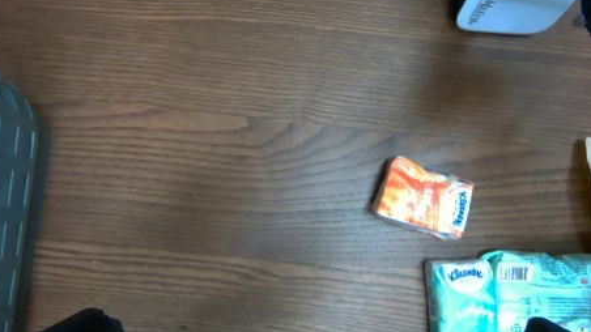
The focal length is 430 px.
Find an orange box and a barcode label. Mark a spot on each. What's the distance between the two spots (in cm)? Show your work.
Orange box: pixel (424, 198), depth ≈ 34.9 cm
Barcode label: pixel (511, 273), depth ≈ 35.5 cm
Offset across the image ≈ 9.9 cm
Depth offset = 35.5 − 34.9 = 0.6 cm
Straight-line distance = √(offset across the image² + depth offset²) = √(9.9² + 0.6²) = 9.9 cm
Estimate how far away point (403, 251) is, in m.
0.375
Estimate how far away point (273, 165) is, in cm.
37.5
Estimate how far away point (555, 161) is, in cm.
39.2
